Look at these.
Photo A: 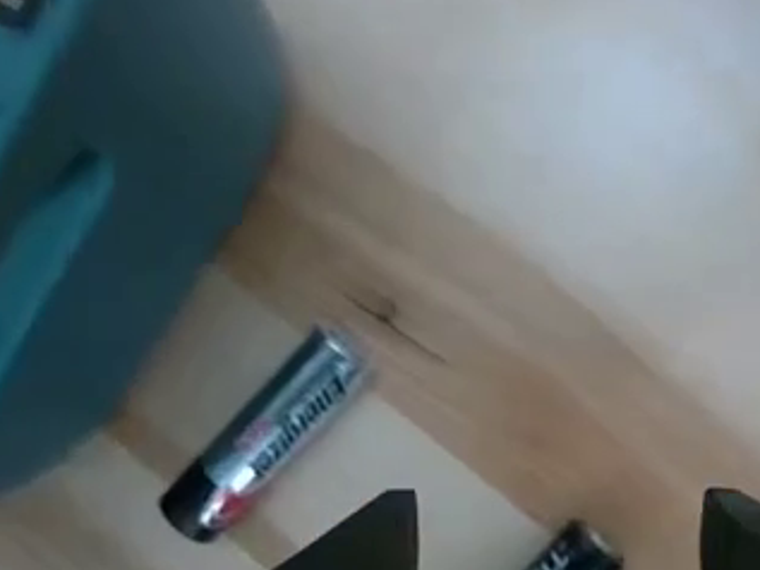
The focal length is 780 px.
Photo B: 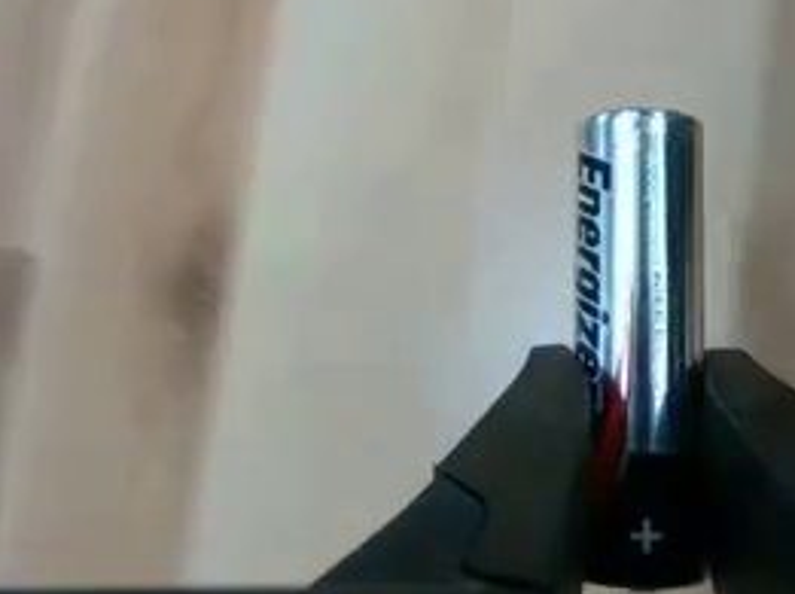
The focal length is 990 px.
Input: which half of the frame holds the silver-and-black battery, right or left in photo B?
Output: Right
